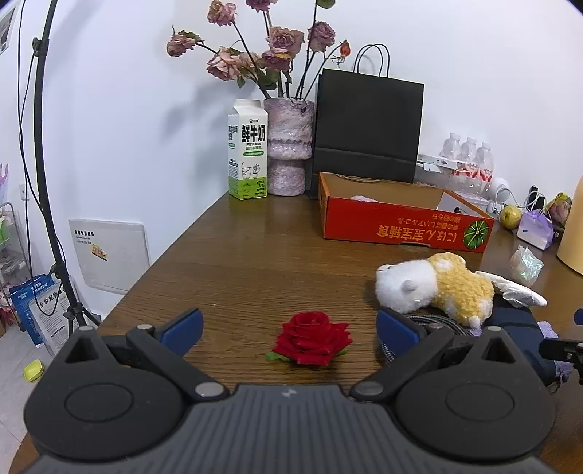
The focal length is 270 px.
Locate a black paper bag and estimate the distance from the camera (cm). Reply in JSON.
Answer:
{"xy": [368, 128], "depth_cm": 57.6}

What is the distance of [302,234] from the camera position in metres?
0.45

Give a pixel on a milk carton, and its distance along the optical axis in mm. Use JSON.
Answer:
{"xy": [248, 150], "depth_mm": 571}

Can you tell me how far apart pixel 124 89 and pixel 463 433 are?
99.7 cm

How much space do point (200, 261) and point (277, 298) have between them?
0.13m

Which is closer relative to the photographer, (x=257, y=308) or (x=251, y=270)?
(x=257, y=308)

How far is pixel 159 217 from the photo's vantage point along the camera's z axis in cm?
83.0

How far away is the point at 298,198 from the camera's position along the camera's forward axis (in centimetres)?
63.9

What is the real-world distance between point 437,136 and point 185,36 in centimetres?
70.9

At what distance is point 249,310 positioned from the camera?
26.5 cm

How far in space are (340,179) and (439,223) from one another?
0.27 m

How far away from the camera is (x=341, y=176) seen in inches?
23.78

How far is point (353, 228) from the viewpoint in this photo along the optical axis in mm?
420

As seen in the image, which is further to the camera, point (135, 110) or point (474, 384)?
point (135, 110)

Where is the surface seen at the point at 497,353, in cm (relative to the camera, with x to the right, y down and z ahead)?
(7.5, 4.0, 7.1)

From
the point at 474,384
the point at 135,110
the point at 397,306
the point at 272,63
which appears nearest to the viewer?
the point at 474,384

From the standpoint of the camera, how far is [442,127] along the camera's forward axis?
25.42 inches

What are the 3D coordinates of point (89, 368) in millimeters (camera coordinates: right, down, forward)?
(-57, 35, 55)

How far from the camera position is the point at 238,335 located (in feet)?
0.76

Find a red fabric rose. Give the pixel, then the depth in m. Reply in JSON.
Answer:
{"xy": [312, 343], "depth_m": 0.192}
